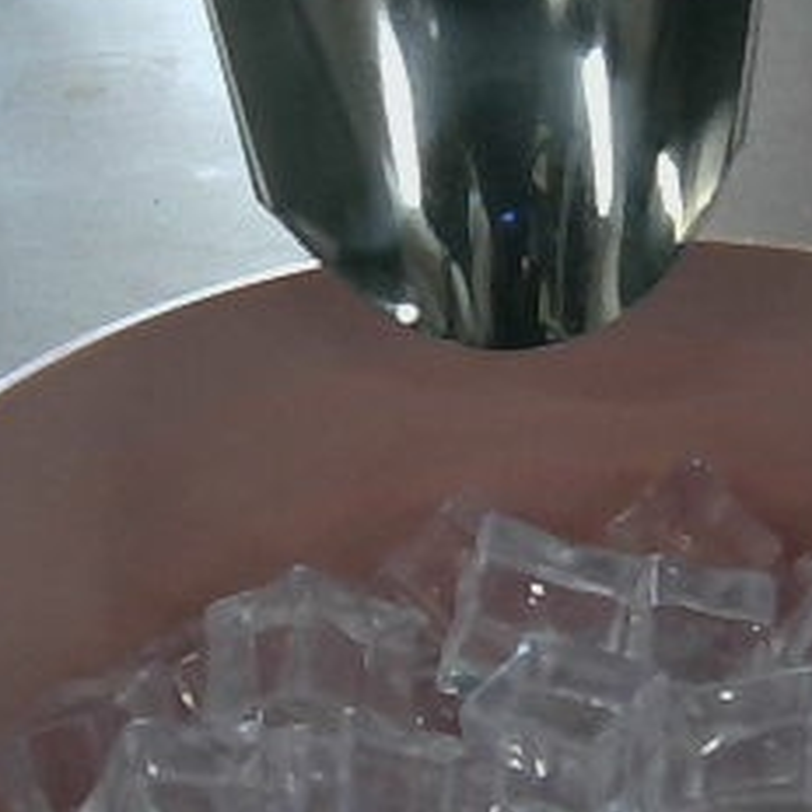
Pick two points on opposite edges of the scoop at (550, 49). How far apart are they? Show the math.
Actual size ≈ 8.1 cm
Edge pixels: (222, 49), (750, 49)
Size in the image = 750 - 222 = 528 px
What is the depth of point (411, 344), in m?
0.291
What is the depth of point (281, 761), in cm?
22.8
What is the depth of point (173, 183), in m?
0.531
